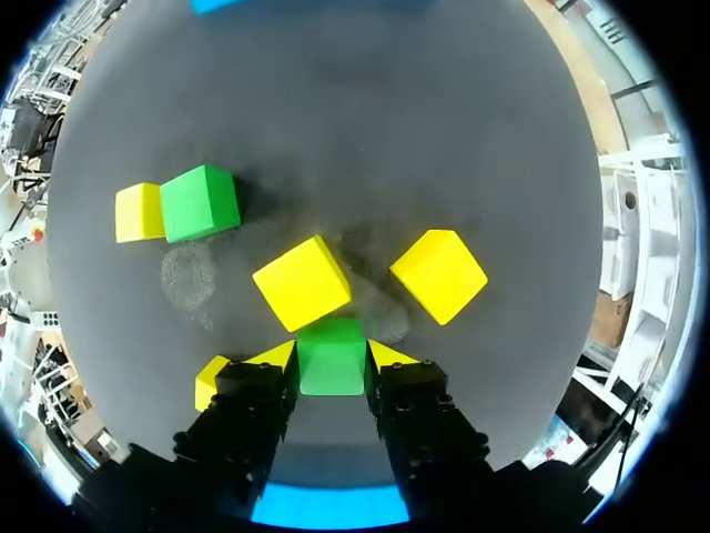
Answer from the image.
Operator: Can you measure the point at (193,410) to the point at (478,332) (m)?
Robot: 0.221 m
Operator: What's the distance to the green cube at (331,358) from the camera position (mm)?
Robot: 99 mm
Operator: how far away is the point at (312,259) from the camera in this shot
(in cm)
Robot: 8.5 cm
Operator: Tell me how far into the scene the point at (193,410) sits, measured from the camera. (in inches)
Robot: 5.4 in
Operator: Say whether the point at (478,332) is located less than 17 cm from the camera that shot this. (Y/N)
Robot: Y
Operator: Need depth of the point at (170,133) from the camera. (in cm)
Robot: 10.9 cm
